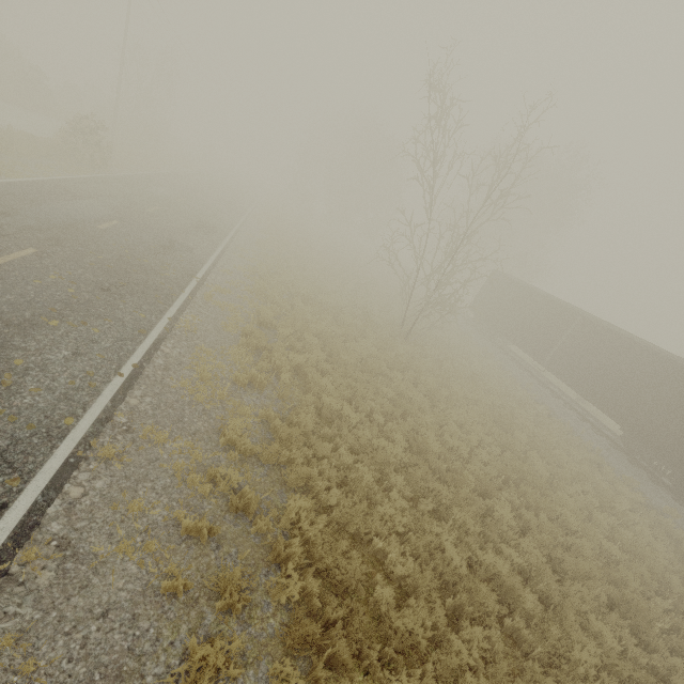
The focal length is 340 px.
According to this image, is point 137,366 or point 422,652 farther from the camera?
point 137,366

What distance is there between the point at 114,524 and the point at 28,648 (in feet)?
4.48

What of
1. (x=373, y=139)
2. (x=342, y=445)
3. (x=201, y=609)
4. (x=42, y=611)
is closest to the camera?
(x=42, y=611)

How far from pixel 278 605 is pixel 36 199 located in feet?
48.8

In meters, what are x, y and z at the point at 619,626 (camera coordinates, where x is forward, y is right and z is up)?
(6.81, 5.52, -5.67)

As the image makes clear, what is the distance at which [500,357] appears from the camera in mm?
23953

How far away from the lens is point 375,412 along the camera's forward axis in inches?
398

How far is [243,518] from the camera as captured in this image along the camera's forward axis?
5.47 m

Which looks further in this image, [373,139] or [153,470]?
[373,139]

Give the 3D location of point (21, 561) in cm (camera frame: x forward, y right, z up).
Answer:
(378, -353, -242)

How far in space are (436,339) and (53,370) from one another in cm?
1750

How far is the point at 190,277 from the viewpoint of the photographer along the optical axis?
12.3 metres

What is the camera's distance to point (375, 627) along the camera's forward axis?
5.11 m

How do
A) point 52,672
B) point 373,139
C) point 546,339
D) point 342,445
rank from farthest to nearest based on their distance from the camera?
point 373,139
point 546,339
point 342,445
point 52,672

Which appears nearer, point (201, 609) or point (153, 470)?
point (201, 609)

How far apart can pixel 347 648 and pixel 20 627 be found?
11.7ft

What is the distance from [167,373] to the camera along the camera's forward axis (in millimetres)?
7590

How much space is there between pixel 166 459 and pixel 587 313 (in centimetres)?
2289

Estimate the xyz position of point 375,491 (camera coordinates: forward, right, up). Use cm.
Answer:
(742, 73, -323)

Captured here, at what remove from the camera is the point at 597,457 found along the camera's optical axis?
14602 millimetres

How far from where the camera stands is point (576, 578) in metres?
7.64
